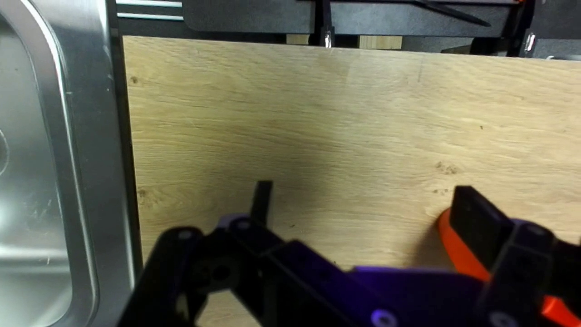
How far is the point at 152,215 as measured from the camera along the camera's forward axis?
37.8 cm

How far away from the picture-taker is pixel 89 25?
12.72 inches

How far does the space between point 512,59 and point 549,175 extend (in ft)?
0.467

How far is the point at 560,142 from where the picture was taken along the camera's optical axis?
362 mm

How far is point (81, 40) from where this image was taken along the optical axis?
32.7 cm

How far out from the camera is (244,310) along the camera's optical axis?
41.8 centimetres

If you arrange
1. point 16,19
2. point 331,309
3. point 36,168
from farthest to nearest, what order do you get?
point 36,168, point 16,19, point 331,309

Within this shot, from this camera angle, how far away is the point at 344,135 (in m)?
0.356

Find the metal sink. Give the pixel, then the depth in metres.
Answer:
(86, 182), 0.369 metres

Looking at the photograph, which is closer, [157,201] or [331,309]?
[331,309]

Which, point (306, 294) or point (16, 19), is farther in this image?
point (16, 19)

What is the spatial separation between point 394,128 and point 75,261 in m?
0.398

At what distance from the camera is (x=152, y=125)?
348mm

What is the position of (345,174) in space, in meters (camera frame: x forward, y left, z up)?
(0.369, -0.057, -0.011)

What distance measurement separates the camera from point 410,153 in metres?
0.363

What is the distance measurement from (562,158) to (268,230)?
398mm

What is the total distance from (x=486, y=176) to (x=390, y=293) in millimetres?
346

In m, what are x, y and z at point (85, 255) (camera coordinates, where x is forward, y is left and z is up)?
(0.392, 0.245, -0.107)
